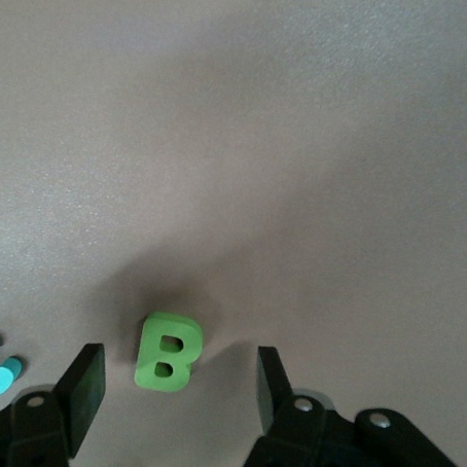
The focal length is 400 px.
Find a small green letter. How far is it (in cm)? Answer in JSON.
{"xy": [173, 338], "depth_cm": 16.8}
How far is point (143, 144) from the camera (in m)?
0.154
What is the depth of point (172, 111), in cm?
15.2
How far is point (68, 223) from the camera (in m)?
0.160
